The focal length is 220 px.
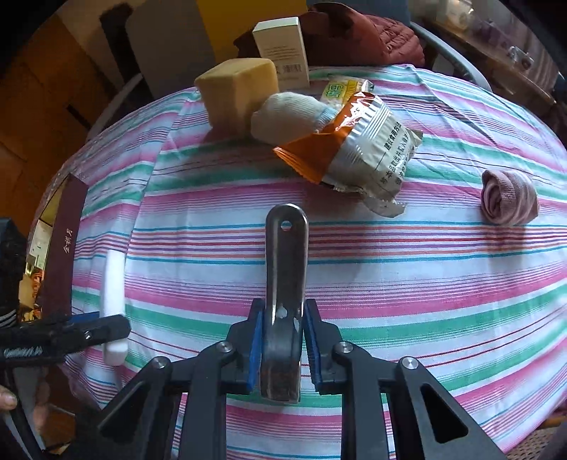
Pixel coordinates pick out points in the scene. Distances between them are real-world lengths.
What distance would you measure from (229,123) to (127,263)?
0.590 ft

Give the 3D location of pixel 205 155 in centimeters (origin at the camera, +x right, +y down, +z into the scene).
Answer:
(-8.2, -10.0, 21.0)

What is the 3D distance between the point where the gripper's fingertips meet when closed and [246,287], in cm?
3.8

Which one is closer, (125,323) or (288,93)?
(125,323)

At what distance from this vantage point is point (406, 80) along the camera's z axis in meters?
0.203

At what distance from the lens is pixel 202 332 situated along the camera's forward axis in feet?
0.487

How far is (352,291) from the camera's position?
0.462 ft

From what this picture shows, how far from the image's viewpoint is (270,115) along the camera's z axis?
16.5 cm

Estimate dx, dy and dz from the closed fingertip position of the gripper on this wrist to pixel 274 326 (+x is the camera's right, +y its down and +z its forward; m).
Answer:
(-0.005, 0.001, -0.030)

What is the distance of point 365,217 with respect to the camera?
0.515 feet

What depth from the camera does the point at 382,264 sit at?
14.3 cm

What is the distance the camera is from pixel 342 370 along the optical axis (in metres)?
0.068

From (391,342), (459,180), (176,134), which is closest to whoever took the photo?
(391,342)

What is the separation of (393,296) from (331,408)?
89mm

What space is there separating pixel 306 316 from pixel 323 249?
0.064 metres

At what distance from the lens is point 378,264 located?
144mm

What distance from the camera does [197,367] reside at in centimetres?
6.3

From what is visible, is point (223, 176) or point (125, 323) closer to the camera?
point (125, 323)

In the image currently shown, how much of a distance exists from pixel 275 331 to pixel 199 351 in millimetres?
84

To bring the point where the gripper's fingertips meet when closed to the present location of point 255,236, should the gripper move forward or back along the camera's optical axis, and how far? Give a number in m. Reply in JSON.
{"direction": "forward", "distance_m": 0.038}

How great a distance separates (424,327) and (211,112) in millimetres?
280

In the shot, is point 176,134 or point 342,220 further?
point 176,134

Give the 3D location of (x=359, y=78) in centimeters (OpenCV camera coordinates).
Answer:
(10.5, -23.2, 21.6)

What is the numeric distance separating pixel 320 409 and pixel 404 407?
90 mm

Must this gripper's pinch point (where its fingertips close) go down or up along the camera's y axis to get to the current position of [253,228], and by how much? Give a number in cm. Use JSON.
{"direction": "up", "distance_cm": 5.2}

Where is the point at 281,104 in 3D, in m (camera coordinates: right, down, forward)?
(0.000, -0.124, 0.159)

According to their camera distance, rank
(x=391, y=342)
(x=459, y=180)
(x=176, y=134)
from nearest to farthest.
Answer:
(x=391, y=342), (x=459, y=180), (x=176, y=134)
